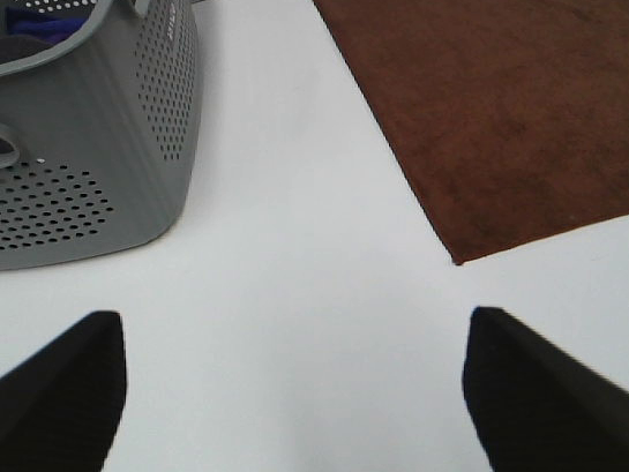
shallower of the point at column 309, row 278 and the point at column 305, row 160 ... point at column 309, row 278
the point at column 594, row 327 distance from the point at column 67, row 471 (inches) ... 14.2
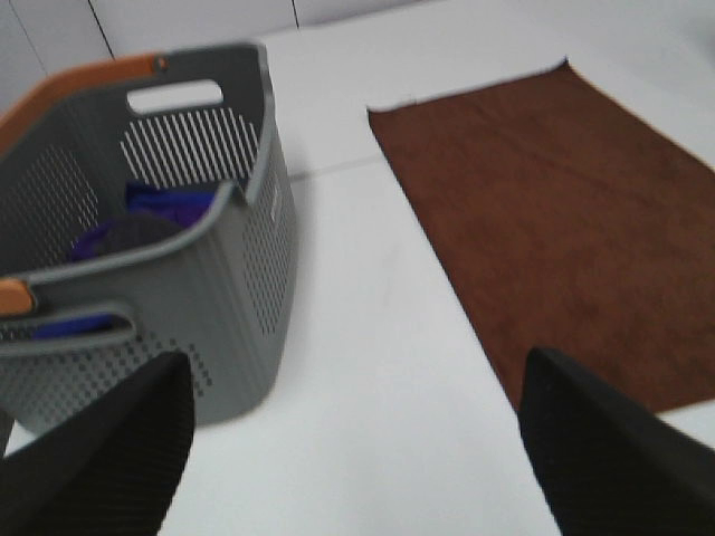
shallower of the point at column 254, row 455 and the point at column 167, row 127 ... point at column 254, row 455
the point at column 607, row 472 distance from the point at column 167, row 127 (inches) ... 26.8
